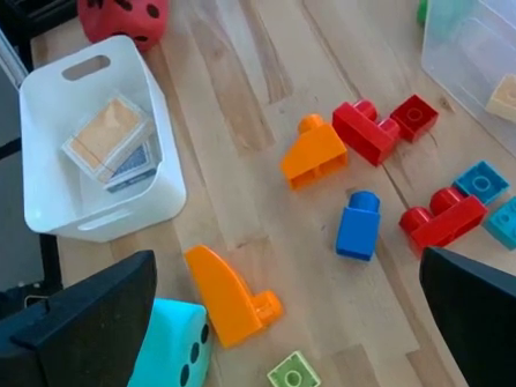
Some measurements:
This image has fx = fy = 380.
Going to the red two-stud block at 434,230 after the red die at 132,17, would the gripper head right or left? Right.
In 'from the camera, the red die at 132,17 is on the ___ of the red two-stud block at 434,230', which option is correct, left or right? Left.
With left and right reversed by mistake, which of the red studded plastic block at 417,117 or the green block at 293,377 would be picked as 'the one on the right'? The green block.
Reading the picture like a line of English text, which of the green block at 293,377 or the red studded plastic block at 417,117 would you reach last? The red studded plastic block.
